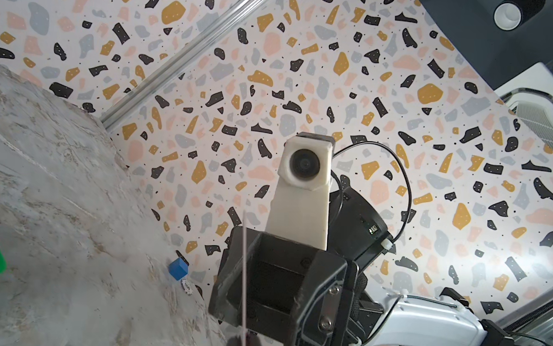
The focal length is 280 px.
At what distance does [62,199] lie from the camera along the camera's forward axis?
1.342 ft

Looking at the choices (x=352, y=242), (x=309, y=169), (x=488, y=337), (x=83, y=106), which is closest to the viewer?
(x=309, y=169)

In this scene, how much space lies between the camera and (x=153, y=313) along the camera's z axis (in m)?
0.453

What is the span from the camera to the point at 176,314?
1.694 ft

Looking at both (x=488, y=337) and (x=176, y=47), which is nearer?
(x=488, y=337)

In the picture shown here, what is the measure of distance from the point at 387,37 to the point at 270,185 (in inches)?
19.87

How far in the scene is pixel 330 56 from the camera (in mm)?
837

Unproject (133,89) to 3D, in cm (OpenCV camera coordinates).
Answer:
(-42.3, -22.9, 79.5)

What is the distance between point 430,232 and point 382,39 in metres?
0.505

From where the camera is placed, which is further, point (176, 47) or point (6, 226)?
point (176, 47)

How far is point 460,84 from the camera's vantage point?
825 millimetres

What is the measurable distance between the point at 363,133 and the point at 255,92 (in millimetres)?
321

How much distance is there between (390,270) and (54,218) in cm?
75.1

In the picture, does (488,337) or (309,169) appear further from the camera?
(488,337)

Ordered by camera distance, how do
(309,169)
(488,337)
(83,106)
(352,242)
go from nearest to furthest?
(309,169) < (352,242) < (488,337) < (83,106)

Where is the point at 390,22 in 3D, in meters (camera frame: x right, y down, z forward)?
(0.307, -0.387, 0.852)

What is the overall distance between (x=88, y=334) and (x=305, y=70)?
760 millimetres

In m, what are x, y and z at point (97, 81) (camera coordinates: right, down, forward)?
(-0.461, -0.220, 0.685)

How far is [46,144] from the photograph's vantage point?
1.499ft

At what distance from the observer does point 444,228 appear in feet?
2.532

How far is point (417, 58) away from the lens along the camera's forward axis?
0.840m

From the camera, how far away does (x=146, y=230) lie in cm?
60.9

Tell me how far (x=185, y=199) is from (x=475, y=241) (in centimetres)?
76.6
